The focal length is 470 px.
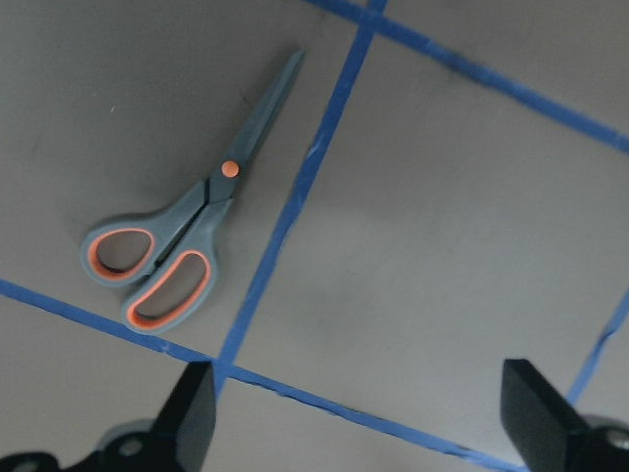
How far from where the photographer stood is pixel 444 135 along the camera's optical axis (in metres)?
0.284

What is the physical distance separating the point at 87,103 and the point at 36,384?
0.606 ft

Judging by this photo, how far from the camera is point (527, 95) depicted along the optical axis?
0.920 feet

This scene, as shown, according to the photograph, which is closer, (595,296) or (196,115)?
(196,115)

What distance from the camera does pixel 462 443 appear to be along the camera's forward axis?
1.074 ft

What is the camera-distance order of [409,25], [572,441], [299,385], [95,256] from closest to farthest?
[572,441], [409,25], [95,256], [299,385]

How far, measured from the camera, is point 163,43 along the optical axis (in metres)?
0.274

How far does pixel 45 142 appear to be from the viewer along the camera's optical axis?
285 mm

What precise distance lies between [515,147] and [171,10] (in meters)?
0.218

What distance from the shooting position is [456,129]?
0.930 ft

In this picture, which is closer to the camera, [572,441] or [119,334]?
[572,441]

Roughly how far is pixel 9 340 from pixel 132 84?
0.596 feet

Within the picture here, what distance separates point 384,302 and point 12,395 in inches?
9.92

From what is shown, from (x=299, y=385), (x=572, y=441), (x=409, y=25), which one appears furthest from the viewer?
(x=299, y=385)

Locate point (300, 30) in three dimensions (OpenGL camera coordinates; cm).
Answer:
(-0.8, 11.8, -27.2)

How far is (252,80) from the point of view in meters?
0.278

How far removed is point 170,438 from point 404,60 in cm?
23.7

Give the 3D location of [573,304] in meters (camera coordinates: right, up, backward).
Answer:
(0.170, -0.045, -0.308)

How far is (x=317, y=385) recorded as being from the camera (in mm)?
316

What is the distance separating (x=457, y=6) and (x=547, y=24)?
54mm

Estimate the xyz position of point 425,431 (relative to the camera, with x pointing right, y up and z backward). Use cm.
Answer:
(7.7, -13.4, -32.5)

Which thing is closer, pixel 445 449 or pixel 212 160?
pixel 212 160

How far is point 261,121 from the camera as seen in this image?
0.282m
